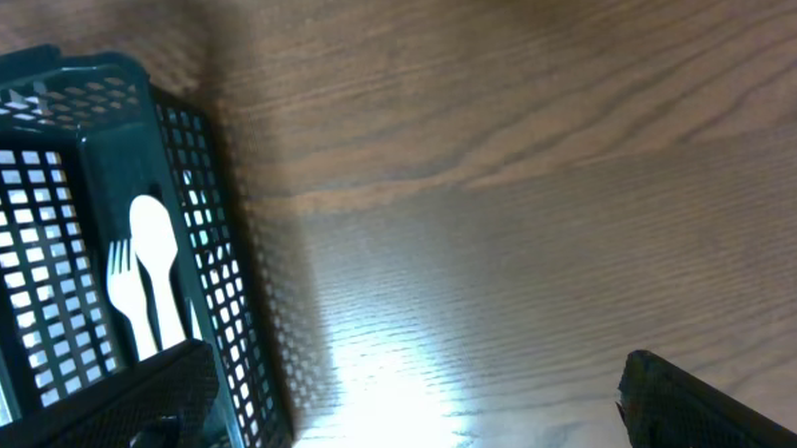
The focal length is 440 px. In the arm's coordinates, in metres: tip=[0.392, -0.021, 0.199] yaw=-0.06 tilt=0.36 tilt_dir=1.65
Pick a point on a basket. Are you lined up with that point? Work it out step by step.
Basket: pixel (99, 141)
Where the gripper would land: (431, 249)
Gap right in the picture ≈ -0.238 m
Gap up in the picture ≈ 0.075 m
Picture right, in the arm's axes = (cos(yaw), sin(yaw)) = (cos(-0.06), sin(-0.06)) = (0.998, -0.060)
Picture up, in the arm's axes = (-sin(yaw), cos(yaw)) = (0.060, 0.998)
Move = gap right · picture right + gap up · picture up = -0.238 · (0.998, -0.060) + 0.075 · (0.060, 0.998) = (-0.233, 0.089) m
Goal = tip + move = (0.392, -0.021) + (-0.233, 0.089) = (0.159, 0.068) m
Length of the move = √((-0.233)² + 0.089²) = 0.249 m
Lined up (within 0.02 m)? 0.249 ≥ 0.02, so no
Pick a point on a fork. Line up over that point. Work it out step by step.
Fork: pixel (126, 289)
Where the gripper would land: (431, 249)
Gap right in the picture ≈ -0.219 m
Gap up in the picture ≈ -0.031 m
Picture right, in the arm's axes = (cos(yaw), sin(yaw)) = (cos(-0.06), sin(-0.06)) = (0.998, -0.060)
Picture up, in the arm's axes = (-sin(yaw), cos(yaw)) = (0.060, 0.998)
Move = gap right · picture right + gap up · picture up = -0.219 · (0.998, -0.060) + (-0.031) · (0.060, 0.998) = (-0.220, -0.018) m
Goal = tip + move = (0.392, -0.021) + (-0.220, -0.018) = (0.172, -0.039) m
Length of the move = √((-0.220)² + (-0.018)²) = 0.221 m
Lined up already (within 0.02 m)? 0.221 ≥ 0.02, so no
